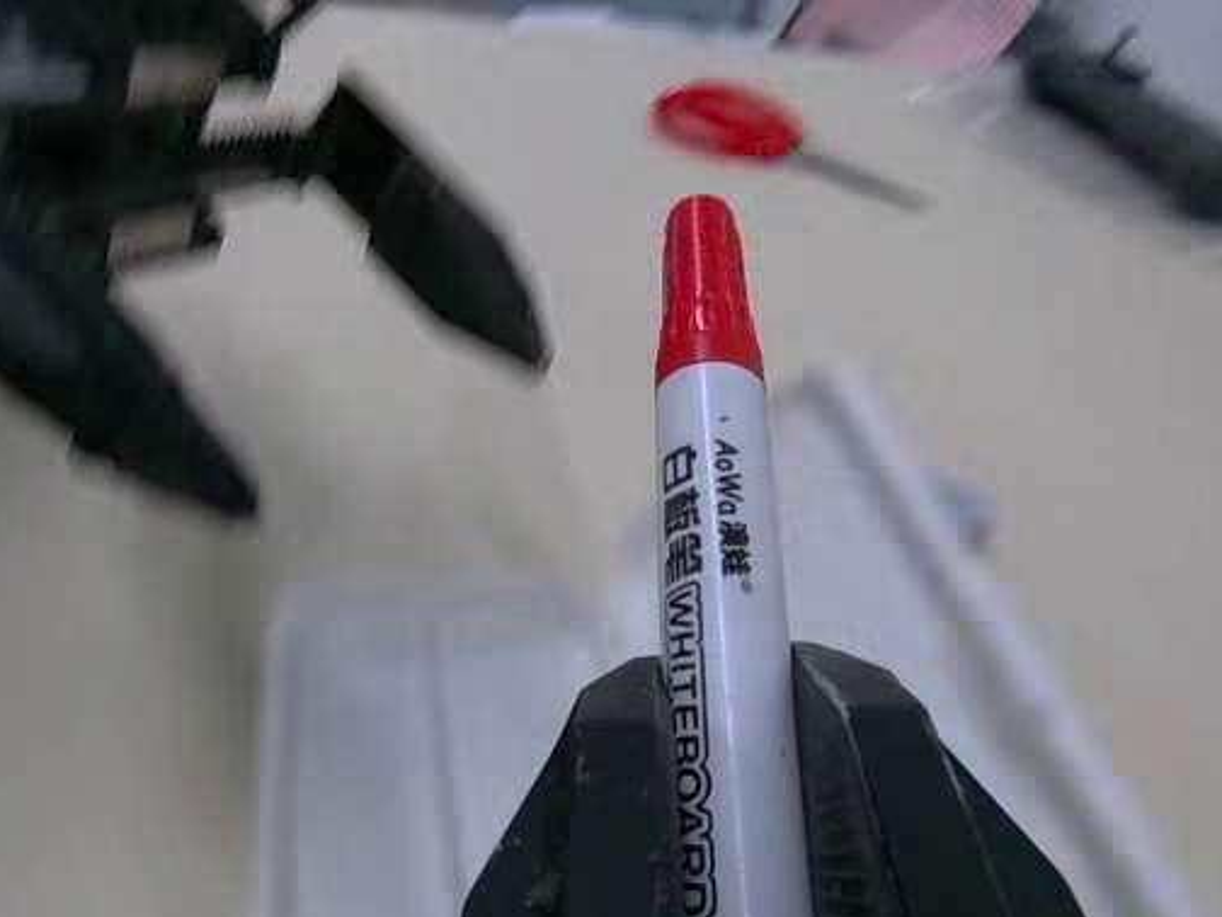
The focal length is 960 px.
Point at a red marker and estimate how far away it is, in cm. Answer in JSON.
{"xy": [709, 549], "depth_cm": 10.0}
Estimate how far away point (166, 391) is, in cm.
14.1
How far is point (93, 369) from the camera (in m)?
0.135
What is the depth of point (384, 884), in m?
0.229
